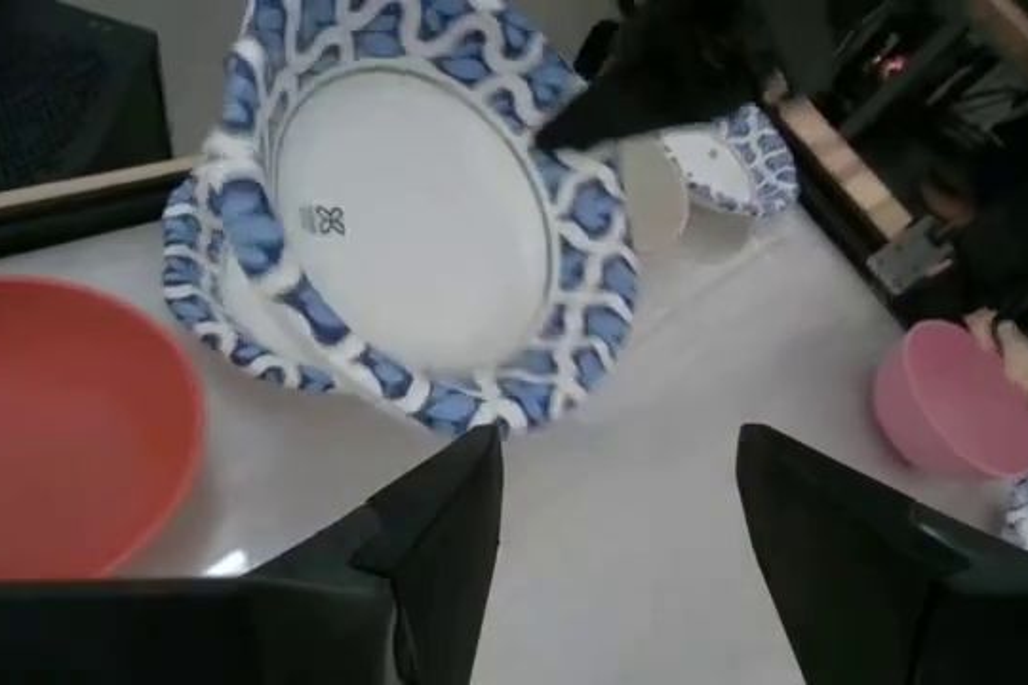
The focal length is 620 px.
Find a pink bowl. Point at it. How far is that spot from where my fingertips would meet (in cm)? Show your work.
Where the fingertips would meet: at (620, 457), depth: about 11.0 cm
Pink bowl: at (952, 411), depth: about 58.8 cm
Forward = object depth - fingertip depth = 58.8 - 11.0 = 47.8 cm
Right of the fingertips: about 36.5 cm
Down from the fingertips: about 4.0 cm
Distance = sqrt(forward^2 + right^2 + down^2) = sqrt(47.8^2 + 36.5^2 + 4.0^2) = 60.3 cm
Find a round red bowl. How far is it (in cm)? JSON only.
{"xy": [77, 421], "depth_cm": 30.6}
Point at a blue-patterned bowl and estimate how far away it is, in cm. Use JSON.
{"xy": [474, 50], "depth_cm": 26.6}
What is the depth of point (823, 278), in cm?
66.6
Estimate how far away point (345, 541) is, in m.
0.066
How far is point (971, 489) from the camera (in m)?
0.583
